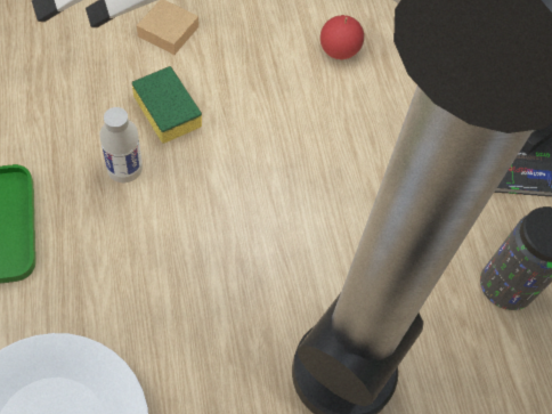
I need to know which is nearer the camera, the sponge at pixel 167,104 or the surface at 520,264.
(A) the surface at 520,264 (B) the sponge at pixel 167,104
A

At what distance from the camera does the box at pixel 168,26 appear?
(A) 2143 millimeters (B) 1129 millimeters
B

Taking the surface at 71,368 as the closer one, how much farther is the surface at 347,48?
(A) 473 millimeters (B) 230 millimeters (C) 112 millimeters
B

What's the z-distance of the surface at 10,80 from the camera?
(A) 1091 millimeters (B) 1642 millimeters
A

Given the surface at 440,58 and the surface at 389,363, return the one closer to the camera.
(A) the surface at 440,58 (B) the surface at 389,363
A

how far between the surface at 520,264 and the box at pixel 168,26
(A) 1027 millimeters (B) 603 millimeters
B

the depth at the surface at 295,90?
(A) 2090 millimeters (B) 3901 millimeters (C) 1120 millimeters
C

